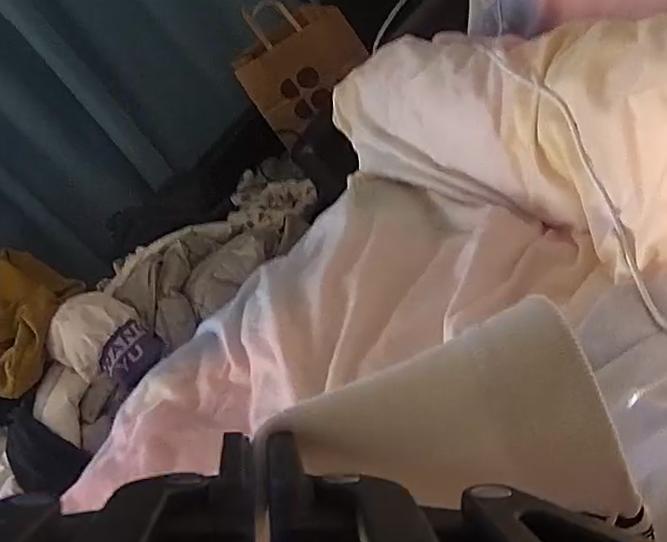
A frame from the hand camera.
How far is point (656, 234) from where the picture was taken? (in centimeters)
35.3 cm or so.
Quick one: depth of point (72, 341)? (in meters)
The depth is 1.066 m.
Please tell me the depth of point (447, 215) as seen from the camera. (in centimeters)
Around 55.8 cm.
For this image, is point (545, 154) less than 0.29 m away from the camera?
no
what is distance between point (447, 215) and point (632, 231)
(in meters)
They're about 0.197 m apart.
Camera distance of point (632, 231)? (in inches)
15.0 in.
